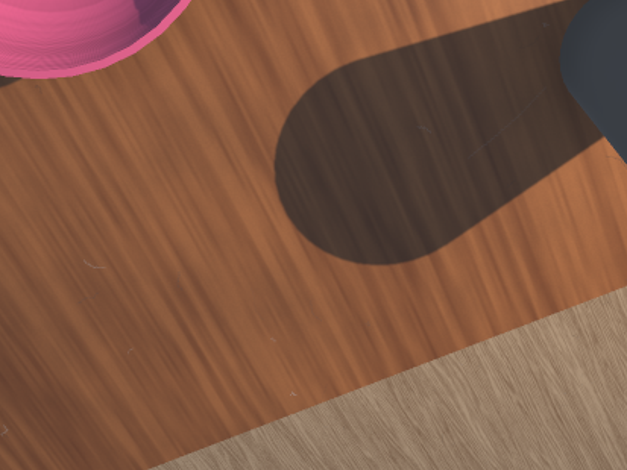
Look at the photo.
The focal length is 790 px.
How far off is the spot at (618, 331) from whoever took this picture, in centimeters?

134.5 cm

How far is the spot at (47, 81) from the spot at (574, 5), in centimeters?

21.7 cm

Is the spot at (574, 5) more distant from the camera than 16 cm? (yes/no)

Yes

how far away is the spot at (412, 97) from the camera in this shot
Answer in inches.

13.3 in

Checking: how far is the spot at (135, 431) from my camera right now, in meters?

0.403 m

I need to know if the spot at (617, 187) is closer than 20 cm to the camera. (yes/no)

No

